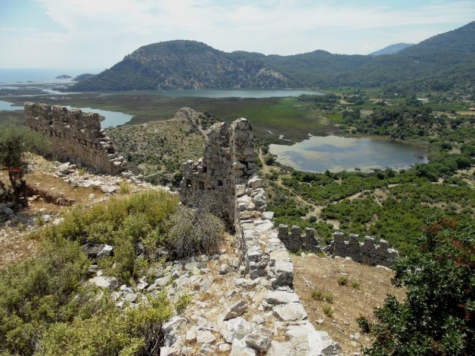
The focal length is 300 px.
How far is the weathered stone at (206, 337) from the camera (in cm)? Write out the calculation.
Edges: (196, 337), (216, 337)
Real size: about 25.3 cm
Size in pixels = 216 - 196 = 20 px
Distance from the camera = focal length * real size / size in pixels = 300 * 25.3 / 20 = 379.5 cm
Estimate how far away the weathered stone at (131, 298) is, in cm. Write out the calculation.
Edges: (124, 297), (137, 297)
Real size: about 22.0 cm
Size in pixels = 137 - 124 = 13 px
Distance from the camera = focal length * real size / size in pixels = 300 * 22.0 / 13 = 507.7 cm
